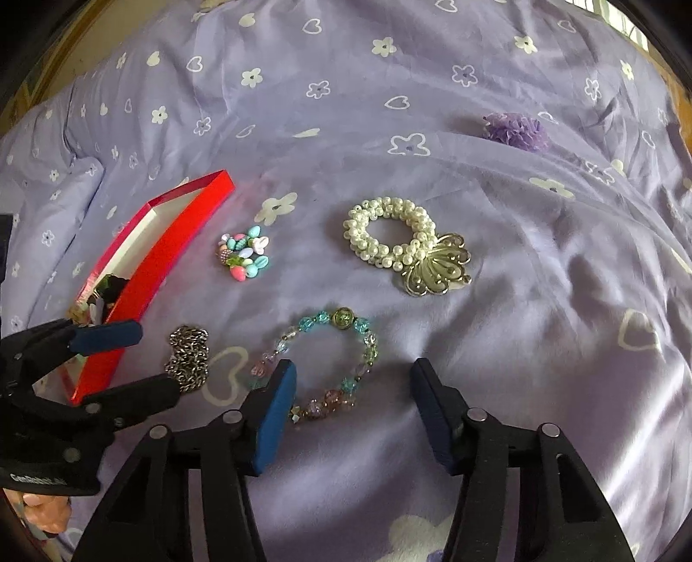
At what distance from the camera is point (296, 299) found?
0.155 m

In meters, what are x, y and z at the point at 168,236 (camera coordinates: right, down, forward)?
(-0.170, -0.056, 0.199)

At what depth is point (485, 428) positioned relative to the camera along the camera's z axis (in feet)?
0.219

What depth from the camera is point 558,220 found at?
5.45 inches

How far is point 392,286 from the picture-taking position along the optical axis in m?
0.148

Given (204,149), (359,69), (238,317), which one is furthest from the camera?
(204,149)

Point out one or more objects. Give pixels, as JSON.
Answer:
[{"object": "pearl bracelet", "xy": [402, 242]}, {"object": "crystal bead bracelet", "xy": [320, 363]}]

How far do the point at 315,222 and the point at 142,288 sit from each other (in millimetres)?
162

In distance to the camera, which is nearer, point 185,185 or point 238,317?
point 238,317

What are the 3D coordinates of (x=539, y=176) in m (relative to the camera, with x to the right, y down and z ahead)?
(0.170, -0.108, 0.178)

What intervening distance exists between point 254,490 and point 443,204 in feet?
0.660

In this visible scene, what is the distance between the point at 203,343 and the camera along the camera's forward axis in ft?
0.488

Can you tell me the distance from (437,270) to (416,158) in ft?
0.426

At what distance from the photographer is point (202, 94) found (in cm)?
34.8

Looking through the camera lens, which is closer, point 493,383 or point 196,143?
point 493,383

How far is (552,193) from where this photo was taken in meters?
0.149

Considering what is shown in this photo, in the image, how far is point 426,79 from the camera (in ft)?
1.014

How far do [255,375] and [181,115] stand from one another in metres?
0.573
